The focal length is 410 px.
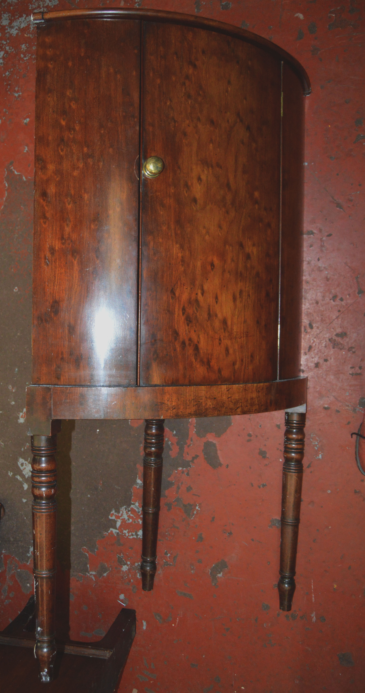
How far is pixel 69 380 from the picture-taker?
2.50 feet

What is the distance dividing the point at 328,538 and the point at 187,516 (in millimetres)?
435

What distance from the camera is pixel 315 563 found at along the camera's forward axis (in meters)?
1.26

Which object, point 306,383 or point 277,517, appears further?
point 277,517

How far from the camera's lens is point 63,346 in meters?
0.76

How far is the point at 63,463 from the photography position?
1384mm

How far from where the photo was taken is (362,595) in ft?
4.06

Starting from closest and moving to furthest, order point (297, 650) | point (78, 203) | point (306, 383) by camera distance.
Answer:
1. point (78, 203)
2. point (306, 383)
3. point (297, 650)

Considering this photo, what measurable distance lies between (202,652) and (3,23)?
217cm

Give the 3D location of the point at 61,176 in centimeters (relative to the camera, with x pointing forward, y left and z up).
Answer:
(77, 22, 32)

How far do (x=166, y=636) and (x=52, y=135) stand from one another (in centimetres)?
145

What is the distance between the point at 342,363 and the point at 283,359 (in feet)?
1.42

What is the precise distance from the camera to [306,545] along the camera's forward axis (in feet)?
4.16

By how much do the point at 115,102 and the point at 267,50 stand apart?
0.37 metres

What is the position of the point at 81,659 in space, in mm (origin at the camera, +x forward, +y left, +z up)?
(1099, 266, -828)

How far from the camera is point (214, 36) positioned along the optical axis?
0.82m

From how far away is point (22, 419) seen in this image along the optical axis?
1388mm

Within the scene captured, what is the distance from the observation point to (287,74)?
0.95 meters

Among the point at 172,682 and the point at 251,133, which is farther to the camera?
the point at 172,682

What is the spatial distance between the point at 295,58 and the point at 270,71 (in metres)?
0.45

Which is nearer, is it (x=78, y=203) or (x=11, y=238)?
(x=78, y=203)

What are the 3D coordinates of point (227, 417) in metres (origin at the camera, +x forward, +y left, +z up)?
(1.31, -0.14, -0.22)

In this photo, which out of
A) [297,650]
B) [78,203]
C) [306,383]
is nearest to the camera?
[78,203]
